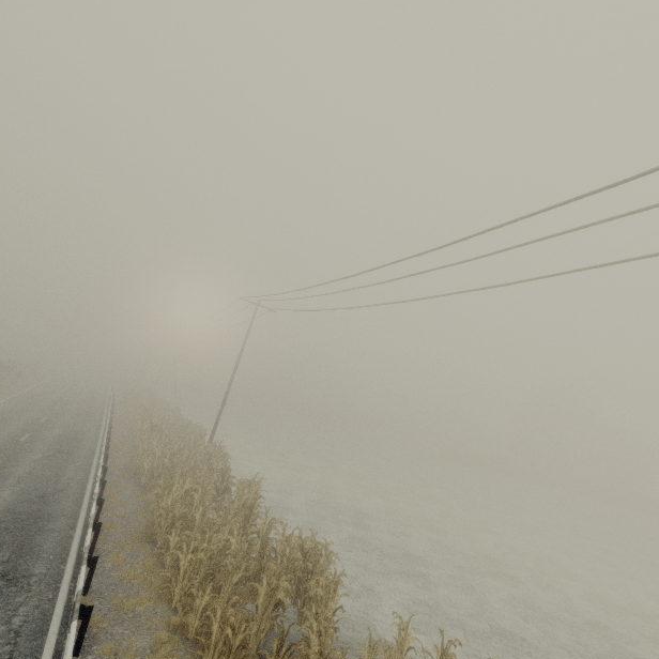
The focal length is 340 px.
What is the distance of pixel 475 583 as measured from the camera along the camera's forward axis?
48.8ft

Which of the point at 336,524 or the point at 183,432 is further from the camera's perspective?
the point at 183,432

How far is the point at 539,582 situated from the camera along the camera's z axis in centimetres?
1654

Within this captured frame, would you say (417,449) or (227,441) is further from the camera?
(417,449)

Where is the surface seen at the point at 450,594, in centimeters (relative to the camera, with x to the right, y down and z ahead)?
(482, 1052, 1345)

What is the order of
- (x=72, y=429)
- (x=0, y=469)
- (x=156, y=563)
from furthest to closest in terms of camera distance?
(x=72, y=429), (x=0, y=469), (x=156, y=563)

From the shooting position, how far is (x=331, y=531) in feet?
55.9

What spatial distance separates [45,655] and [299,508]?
1360 cm

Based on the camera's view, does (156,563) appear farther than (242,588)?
Yes

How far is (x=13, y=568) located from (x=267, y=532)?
7.12 meters

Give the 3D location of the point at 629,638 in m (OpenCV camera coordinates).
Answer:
(11.66, 12.02, 13.09)

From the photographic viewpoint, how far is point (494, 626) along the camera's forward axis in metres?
11.9

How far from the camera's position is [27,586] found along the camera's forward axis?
8.38 metres

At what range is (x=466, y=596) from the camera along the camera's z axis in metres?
13.6

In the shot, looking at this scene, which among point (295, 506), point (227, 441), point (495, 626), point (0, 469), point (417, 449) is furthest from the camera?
point (417, 449)

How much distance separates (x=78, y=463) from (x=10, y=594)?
10.9 metres

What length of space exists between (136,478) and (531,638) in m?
18.1

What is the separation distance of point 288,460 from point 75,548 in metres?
23.1
